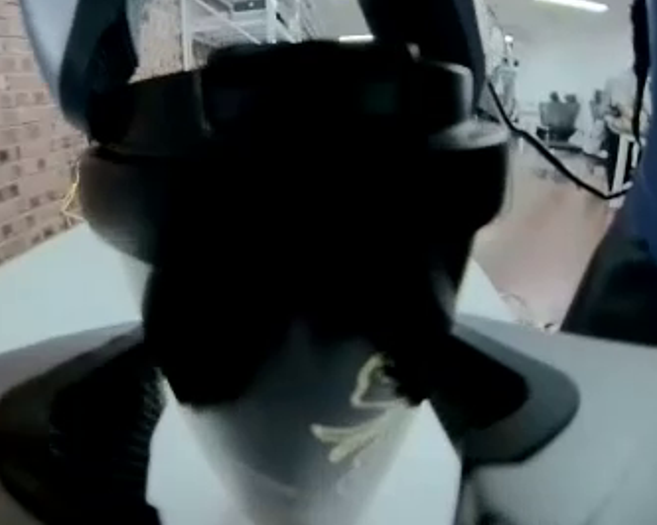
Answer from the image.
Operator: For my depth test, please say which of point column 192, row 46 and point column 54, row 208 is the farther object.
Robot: Point column 192, row 46.
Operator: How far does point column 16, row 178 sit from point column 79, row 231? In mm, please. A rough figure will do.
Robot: About 693 mm.
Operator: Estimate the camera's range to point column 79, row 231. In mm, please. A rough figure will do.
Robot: About 392 mm.
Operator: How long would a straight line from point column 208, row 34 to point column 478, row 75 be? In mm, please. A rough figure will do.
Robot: About 2072 mm.
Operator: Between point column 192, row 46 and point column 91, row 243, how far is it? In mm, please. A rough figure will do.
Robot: About 1815 mm.
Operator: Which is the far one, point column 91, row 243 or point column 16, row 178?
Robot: Point column 16, row 178.
